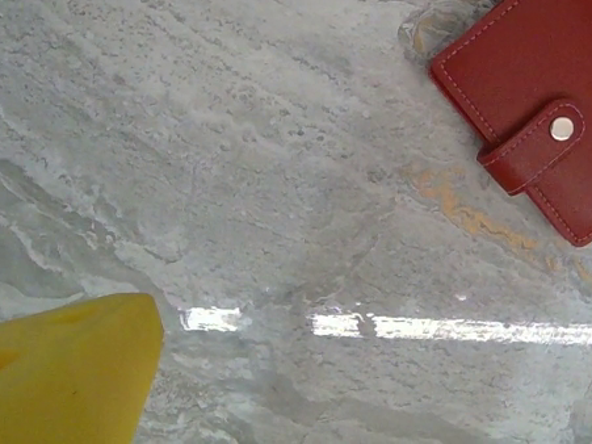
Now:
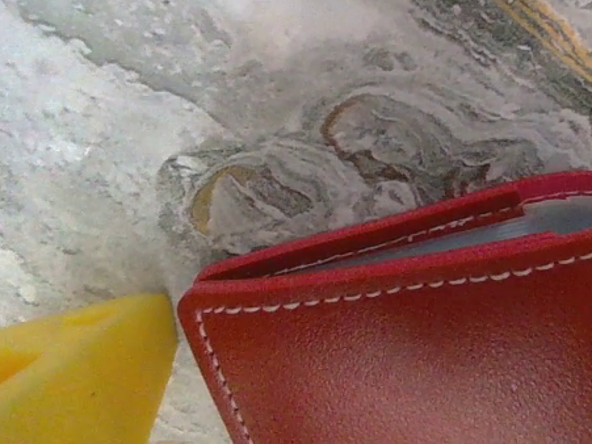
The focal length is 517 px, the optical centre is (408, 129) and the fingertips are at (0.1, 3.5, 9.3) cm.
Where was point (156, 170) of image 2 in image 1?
[396, 34]
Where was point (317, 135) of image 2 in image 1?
out of view
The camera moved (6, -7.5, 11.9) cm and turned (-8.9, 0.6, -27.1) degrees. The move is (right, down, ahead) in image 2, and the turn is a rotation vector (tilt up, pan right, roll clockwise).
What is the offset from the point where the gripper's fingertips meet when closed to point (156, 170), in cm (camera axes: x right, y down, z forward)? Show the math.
Match in image 1: (396, 34)
Lens distortion: small
With the camera's turn undone = (396, 34) rotated by (8.9, -0.6, 27.1) degrees = (456, -45)
Shift in x = 456 - 156 = 300 px
Pixels from centre = 456 - 408 = 48 px
Depth = (focal length · move right - pixels from centre · move ahead) / shift = (517 · 6 - 48 · 11.9) / 300 = (3102 - 571.2) / 300 = 2530.8 / 300 = 8.4 cm
Right of the camera = (x - centre x) · depth / focal length = (156 - 408) · 8.4 / 517 = -4.1 cm
Down from the camera = (y - centre y) · depth / focal length = (170 - 129) · 8.4 / 517 = 0.7 cm
From the fingertips = (right, down, depth) - fingertips = (-4.1, 0.7, 8.4) - (0.1, 3.5, 9.3) = (-4.2, -2.8, -0.9) cm
If I closed now, would that point be between the fingertips? no
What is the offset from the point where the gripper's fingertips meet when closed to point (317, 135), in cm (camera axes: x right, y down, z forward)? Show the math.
Match in image 1: out of view, so can't triangulate
Depth by eye ≈ 8.3 cm
Right of the camera = (x - centre x) · depth / focal length = (317 - 408) · 8.3 / 517 = -1.5 cm
Down from the camera = (y - centre y) · depth / focal length = (135 - 129) · 8.3 / 517 = 0.1 cm
From the fingertips = (right, down, depth) - fingertips = (-1.5, 0.1, 8.3) - (0.1, 3.5, 9.3) = (-1.6, -3.4, -1.0) cm
If I closed now, would that point be between the fingertips? no
